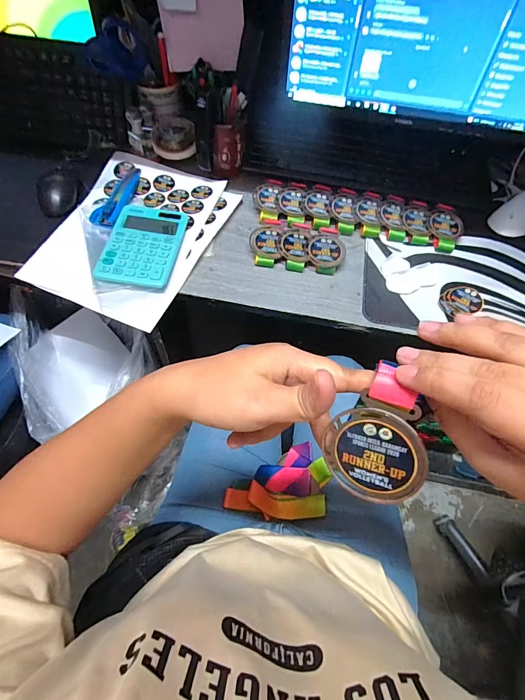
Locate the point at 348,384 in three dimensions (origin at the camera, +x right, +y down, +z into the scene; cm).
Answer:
(5.3, 2.1, 22.4)

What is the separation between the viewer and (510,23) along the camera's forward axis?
1.670ft

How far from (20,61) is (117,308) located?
0.499 m

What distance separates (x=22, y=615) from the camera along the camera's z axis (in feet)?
0.748

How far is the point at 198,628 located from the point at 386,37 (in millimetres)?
760

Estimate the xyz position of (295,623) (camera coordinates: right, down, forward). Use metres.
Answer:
(0.025, 0.206, 0.272)

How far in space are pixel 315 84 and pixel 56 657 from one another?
0.768 metres

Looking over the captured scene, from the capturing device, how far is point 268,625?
0.870 feet

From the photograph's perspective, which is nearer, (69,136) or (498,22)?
(498,22)

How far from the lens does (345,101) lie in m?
0.611

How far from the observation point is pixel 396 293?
0.528 m

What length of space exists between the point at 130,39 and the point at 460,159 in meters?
0.608

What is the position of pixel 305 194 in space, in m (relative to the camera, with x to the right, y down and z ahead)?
(0.072, -0.260, 0.605)

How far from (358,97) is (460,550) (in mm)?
1012

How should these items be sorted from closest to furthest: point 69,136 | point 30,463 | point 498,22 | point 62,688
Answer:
point 62,688 < point 30,463 < point 498,22 < point 69,136

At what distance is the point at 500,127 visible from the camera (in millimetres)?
597

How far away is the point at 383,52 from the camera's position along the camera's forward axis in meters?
0.558

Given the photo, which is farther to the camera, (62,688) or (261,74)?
(261,74)

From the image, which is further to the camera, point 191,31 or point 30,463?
point 191,31

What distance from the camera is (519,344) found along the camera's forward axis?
18.6cm

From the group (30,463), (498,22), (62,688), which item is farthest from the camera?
(498,22)

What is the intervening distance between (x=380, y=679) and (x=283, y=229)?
0.523 metres

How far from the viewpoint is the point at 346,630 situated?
27.0 centimetres
